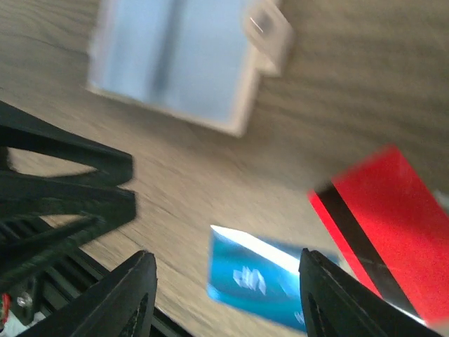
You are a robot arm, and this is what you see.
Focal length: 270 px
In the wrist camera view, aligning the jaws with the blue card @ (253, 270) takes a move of 0.7 in right and 2.7 in down.
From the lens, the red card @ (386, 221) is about 5.7 in away.
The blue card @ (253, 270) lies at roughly 7.2 in from the camera.
